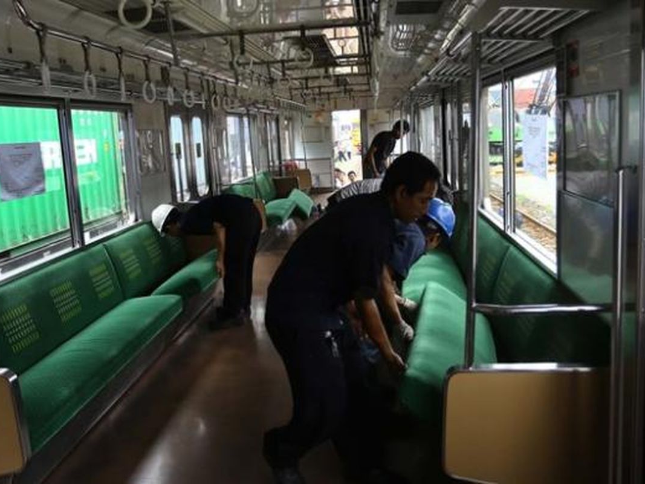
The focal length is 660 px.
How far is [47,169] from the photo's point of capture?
14.9 ft

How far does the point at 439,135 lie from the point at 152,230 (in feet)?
14.3

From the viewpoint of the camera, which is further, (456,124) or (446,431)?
(456,124)

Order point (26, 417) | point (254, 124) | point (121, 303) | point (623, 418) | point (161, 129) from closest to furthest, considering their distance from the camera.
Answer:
point (623, 418) < point (26, 417) < point (121, 303) < point (161, 129) < point (254, 124)

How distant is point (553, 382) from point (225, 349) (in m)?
3.21

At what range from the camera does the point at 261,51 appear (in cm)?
612

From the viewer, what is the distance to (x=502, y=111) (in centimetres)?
488

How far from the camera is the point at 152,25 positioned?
464cm

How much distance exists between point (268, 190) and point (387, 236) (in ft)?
30.5

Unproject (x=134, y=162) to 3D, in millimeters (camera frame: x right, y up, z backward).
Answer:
(-1720, 727, -5966)

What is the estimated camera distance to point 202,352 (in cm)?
492

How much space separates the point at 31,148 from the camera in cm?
432

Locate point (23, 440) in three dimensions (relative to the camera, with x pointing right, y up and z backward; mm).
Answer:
(-1133, -752, -2459)

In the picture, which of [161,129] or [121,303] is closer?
[121,303]

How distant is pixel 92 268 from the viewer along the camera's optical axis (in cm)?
456

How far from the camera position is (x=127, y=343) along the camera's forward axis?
372 cm

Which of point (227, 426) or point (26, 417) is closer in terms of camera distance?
point (26, 417)

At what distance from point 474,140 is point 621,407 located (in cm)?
92

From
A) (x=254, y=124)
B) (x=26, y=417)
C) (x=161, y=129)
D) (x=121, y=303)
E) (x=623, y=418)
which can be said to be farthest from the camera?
(x=254, y=124)

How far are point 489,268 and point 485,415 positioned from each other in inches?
92.1

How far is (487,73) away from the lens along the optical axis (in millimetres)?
4987

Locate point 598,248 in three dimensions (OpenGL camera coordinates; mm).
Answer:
(1114, -28, -2680)

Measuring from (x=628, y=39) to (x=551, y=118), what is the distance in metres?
1.54
